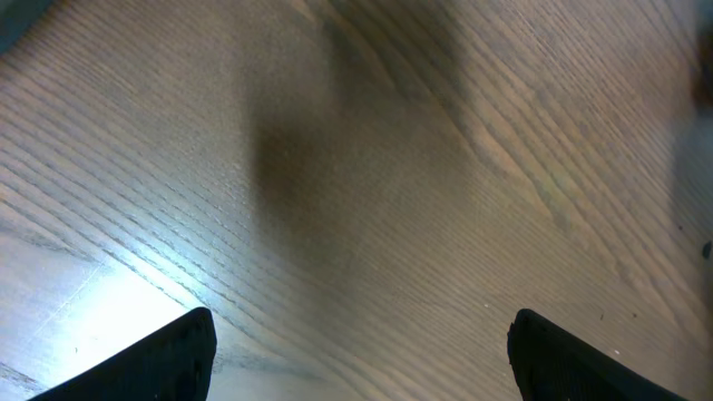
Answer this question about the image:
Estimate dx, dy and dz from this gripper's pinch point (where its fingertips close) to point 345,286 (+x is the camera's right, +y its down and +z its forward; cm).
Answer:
(-0.8, 2.2, 13.8)

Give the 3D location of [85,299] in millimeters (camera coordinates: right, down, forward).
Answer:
(-147, 52, 191)

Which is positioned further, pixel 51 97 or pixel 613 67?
pixel 613 67

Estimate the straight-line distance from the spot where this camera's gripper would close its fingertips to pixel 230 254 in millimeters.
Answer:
138

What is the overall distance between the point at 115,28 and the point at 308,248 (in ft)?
0.521

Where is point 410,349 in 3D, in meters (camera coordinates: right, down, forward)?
(0.035, 0.103, 0.250)

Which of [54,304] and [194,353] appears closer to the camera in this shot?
[194,353]

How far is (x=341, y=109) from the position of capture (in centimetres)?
22.7

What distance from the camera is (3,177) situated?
0.178 m

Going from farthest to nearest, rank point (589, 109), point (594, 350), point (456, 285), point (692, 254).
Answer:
point (692, 254), point (589, 109), point (456, 285), point (594, 350)

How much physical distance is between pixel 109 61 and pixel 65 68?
0.021 meters

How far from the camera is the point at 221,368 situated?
0.702 ft

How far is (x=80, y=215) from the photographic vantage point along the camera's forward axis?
0.618ft

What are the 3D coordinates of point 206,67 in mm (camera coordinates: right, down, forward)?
(-86, -75, 202)

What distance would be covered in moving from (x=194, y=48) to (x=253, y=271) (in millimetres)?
131

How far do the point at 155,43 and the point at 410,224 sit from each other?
0.602ft

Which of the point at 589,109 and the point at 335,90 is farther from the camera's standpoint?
the point at 589,109

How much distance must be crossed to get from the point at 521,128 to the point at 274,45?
183 millimetres

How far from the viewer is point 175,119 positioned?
0.199 metres

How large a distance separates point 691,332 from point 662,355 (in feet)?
0.133

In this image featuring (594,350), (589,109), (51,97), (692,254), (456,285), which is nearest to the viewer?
(594,350)

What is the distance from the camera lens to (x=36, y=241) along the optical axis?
0.183 meters

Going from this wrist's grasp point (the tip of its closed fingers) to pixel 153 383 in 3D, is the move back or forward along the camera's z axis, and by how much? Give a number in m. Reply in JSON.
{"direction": "back", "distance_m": 0.024}

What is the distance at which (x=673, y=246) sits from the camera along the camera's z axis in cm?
32.3

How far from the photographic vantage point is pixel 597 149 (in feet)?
0.954

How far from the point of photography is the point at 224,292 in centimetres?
21.2

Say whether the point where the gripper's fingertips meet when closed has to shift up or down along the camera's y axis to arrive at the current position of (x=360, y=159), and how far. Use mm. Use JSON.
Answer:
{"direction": "up", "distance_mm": 60}
